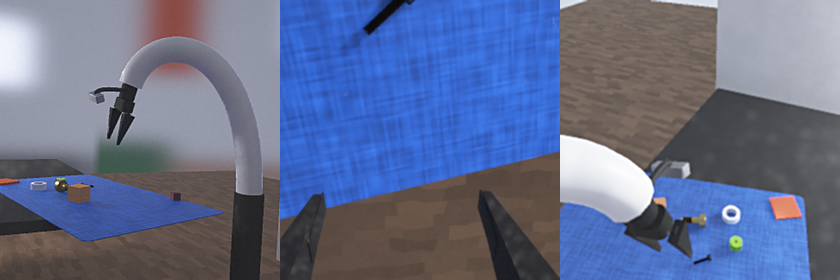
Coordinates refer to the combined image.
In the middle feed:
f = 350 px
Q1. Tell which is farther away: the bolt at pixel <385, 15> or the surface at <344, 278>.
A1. the surface at <344, 278>

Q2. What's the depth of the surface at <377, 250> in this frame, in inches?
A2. 44.7 inches

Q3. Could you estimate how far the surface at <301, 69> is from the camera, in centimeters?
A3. 26.5 centimeters

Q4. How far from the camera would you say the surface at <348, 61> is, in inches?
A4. 10.8 inches

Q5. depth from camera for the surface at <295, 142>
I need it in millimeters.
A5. 283 millimeters

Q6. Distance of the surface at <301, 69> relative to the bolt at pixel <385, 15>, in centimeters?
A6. 7.6 centimeters

